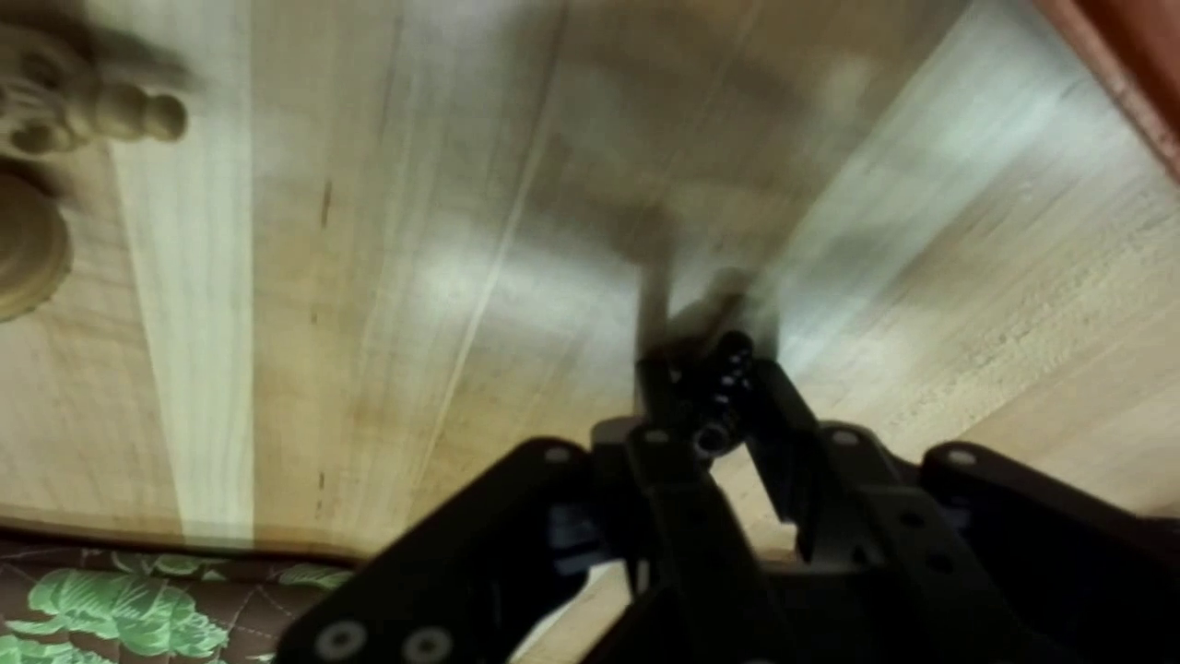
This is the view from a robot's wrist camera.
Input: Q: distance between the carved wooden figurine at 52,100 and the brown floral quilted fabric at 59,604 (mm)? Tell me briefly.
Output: Close to 239 mm.
